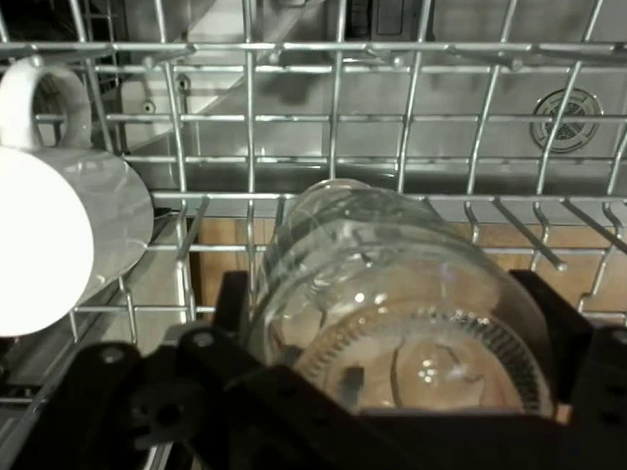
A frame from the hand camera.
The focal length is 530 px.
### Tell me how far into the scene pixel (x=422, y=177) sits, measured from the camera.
I'd estimate 32.6 centimetres.

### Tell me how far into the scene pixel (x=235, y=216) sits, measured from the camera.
I'd estimate 32.5 centimetres.

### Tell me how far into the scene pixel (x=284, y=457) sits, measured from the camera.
I'd estimate 8.3 centimetres.

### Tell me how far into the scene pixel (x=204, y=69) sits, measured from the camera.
I'd estimate 27.8 centimetres.

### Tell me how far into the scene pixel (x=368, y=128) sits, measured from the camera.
I'd estimate 31.6 centimetres.

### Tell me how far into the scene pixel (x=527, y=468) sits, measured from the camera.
I'd estimate 8.5 centimetres.

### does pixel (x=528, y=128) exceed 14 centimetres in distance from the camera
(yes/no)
yes

